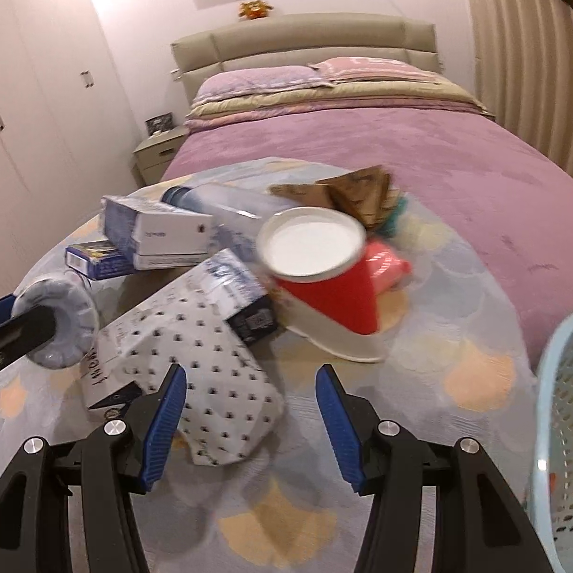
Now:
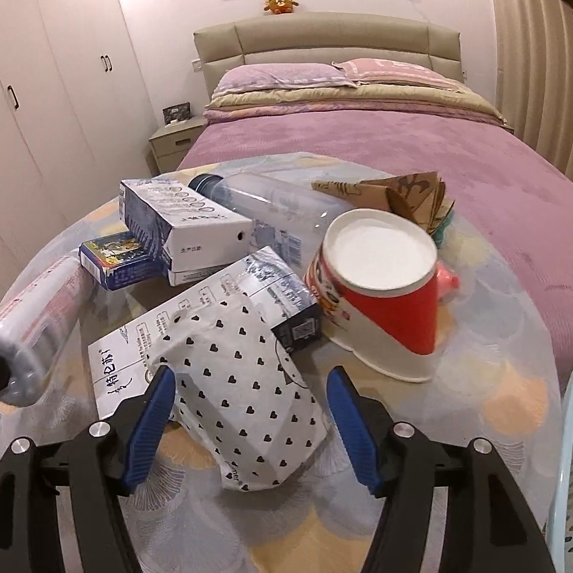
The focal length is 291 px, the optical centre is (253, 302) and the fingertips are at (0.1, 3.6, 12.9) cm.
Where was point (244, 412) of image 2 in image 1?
[207, 393]
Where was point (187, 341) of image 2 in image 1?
[154, 333]
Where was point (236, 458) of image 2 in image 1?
[204, 436]
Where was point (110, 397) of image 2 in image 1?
[95, 389]
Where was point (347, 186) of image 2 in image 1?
[295, 188]
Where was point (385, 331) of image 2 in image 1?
[324, 314]
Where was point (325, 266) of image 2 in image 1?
[261, 259]
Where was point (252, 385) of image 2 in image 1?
[212, 369]
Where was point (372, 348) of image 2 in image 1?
[320, 332]
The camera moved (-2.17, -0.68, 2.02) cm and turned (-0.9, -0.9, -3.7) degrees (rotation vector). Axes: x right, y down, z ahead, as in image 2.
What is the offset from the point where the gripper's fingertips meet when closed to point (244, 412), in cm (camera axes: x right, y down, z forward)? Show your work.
Same point in image 1: (207, 393)
Lens distortion: too large to triangulate
Depth by eye ≈ 11.5 cm
Right of the camera ≈ -0.4 cm
Down from the camera ≈ 4.6 cm
From the fingertips = (right, down, depth) - fingertips = (-0.4, 4.6, 11.5) - (0.1, 3.6, 12.9) = (-0.5, 1.0, -1.4) cm
Between the fingers? yes
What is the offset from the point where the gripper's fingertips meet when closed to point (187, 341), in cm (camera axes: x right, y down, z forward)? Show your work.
Same point in image 1: (154, 333)
Lens distortion: too large to triangulate
Depth by eye ≈ 11.9 cm
Right of the camera = (x - centre x) * depth / focal length = (187 - 253) * 11.9 / 291 = -2.7 cm
Down from the camera = (y - centre y) * depth / focal length = (341 - 302) * 11.9 / 291 = 1.6 cm
From the fingertips = (right, down, depth) - fingertips = (-2.7, 1.6, 11.9) - (0.1, 3.6, 12.9) = (-2.8, -2.0, -1.0) cm
Between the fingers? no
